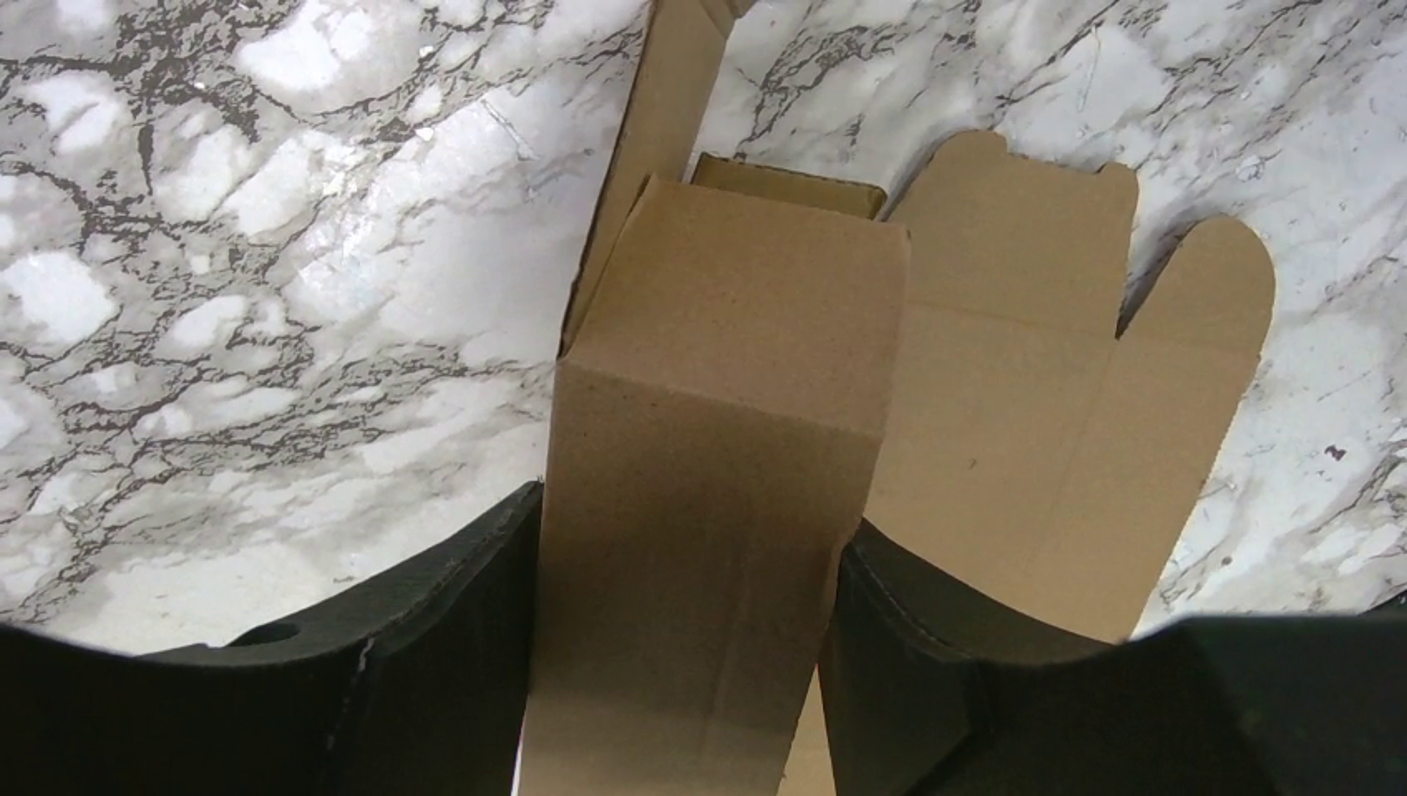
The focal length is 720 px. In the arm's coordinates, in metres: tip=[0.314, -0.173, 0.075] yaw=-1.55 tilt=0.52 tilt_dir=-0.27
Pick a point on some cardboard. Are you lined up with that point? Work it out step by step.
Cardboard: at (720, 397)
Spot straight below the gripper: (675, 497)
Gap right in the image ~ 0.002 m
Gap up in the image ~ 0.038 m
Image right, in the arm's axes = (cos(yaw), sin(yaw)) = (cos(-1.55), sin(-1.55)) = (0.021, -1.000)
Image up, in the arm's axes = (-sin(yaw), cos(yaw)) = (1.000, 0.021)
Move = gap right * image right + gap up * image up = 0.002 * (0.021, -1.000) + 0.038 * (1.000, 0.021) = (0.038, -0.001) m
New position = tip + move = (0.314, -0.173) + (0.038, -0.001) = (0.352, -0.174) m
Distance to move = sqrt(0.038**2 + (-0.001)**2) = 0.038 m
Lined up (within 0.02 m)? 0.038 >= 0.02, so no
